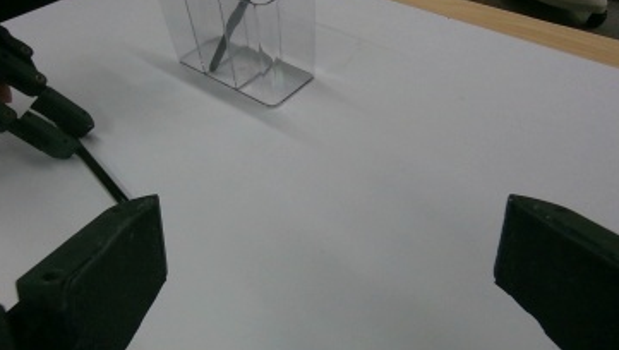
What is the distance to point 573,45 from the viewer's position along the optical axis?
1.295ft

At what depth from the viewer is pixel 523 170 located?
0.260m

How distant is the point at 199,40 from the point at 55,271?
28.5 cm

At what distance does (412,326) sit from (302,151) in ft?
0.458

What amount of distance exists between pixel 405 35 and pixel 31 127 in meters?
0.334

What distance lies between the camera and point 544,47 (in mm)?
361

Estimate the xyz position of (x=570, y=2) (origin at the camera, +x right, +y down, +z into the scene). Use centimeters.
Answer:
(100.7, -66.7, 149.5)

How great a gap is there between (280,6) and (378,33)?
0.159 meters

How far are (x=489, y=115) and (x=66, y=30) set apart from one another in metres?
0.439

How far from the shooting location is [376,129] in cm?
28.9

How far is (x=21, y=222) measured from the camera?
0.770 ft

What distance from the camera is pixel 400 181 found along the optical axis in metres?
0.255

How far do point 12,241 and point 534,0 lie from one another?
2.018 metres

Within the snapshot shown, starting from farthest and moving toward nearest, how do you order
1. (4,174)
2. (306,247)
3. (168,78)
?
(168,78) > (4,174) > (306,247)

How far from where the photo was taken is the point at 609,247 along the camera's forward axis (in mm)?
71

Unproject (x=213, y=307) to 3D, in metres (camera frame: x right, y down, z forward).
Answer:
(-0.052, 0.072, 0.197)

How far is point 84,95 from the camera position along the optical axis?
32.5 cm

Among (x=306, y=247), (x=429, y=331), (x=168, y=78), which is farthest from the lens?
(x=168, y=78)

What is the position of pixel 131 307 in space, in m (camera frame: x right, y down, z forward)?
(-0.037, 0.028, 0.075)

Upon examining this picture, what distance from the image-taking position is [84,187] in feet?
0.834

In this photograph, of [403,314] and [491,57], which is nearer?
[403,314]

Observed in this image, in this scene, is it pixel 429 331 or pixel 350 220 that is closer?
pixel 429 331

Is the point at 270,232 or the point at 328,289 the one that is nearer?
the point at 328,289
